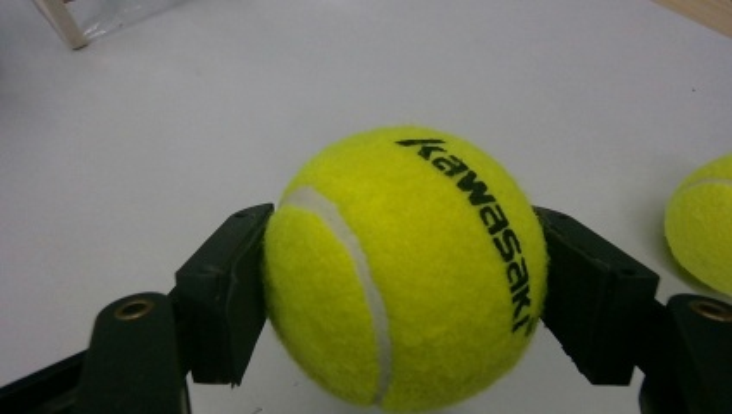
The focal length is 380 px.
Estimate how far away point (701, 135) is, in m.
0.22
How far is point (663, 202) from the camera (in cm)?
19.9
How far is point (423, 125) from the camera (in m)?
0.22
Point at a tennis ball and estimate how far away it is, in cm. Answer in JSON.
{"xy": [404, 249], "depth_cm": 5.3}
